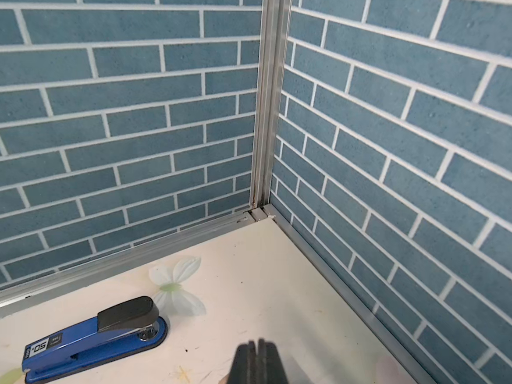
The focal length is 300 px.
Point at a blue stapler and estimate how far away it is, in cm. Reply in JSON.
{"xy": [127, 329], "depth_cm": 35.4}
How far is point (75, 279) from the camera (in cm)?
47.4
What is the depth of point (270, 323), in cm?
42.1
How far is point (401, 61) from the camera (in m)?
0.329
